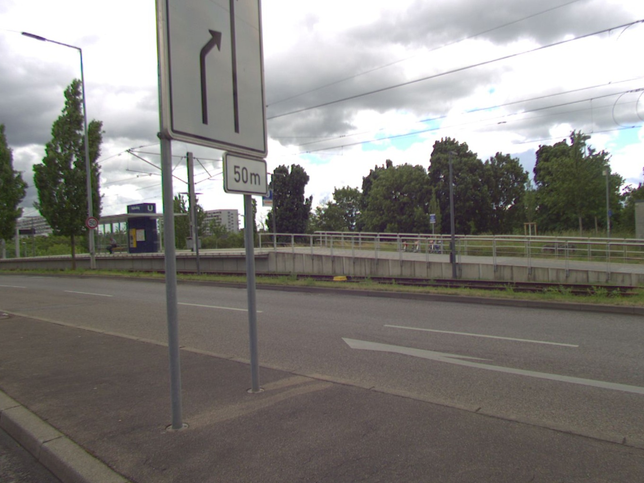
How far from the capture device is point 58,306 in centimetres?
1196

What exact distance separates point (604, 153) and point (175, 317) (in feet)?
95.3

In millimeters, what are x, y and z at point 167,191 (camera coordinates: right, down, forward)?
(-1092, -345, 3391)

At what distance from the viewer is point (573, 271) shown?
603 inches

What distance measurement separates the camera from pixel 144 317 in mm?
9871

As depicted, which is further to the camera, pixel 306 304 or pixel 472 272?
pixel 472 272

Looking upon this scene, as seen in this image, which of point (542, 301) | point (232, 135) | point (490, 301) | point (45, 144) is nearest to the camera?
point (232, 135)

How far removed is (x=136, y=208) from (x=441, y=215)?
1035 inches

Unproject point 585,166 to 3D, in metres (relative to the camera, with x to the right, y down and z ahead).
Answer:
(17.37, -4.80, 30.67)

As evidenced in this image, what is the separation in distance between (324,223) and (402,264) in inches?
1003

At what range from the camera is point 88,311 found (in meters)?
11.1

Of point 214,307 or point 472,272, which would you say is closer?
point 214,307

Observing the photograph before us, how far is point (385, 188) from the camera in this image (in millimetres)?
45442

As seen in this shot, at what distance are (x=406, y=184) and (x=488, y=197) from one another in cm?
756

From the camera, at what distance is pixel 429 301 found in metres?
11.0

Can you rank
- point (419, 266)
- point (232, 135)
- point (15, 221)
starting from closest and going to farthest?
point (232, 135)
point (419, 266)
point (15, 221)

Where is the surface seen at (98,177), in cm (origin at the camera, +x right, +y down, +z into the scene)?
(-1278, -356, 2735)

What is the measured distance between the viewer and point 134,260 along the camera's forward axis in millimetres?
32494

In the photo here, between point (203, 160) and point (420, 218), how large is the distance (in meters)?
19.5

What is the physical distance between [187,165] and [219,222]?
20.2m

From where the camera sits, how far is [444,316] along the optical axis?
8.93 metres

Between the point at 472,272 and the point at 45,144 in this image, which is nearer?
the point at 472,272

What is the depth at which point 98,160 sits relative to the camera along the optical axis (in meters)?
27.7
